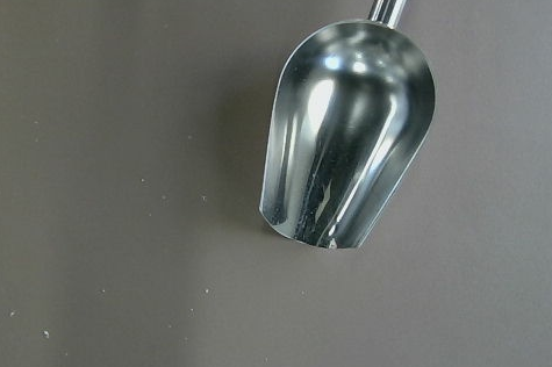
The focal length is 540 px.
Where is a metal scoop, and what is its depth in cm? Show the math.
Location: (353, 109)
Edges: (291, 55), (432, 84)
Apparent size = √((432 − 291)² + (84 − 55)²) = 144 px
Actual size ≈ 8.6 cm
Distance from the camera = focal length × actual size ÷ apparent size = 540 × 8.6 ÷ 144 = 32.2 cm
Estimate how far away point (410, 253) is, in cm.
36.2
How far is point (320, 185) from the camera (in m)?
0.34
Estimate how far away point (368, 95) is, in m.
0.34
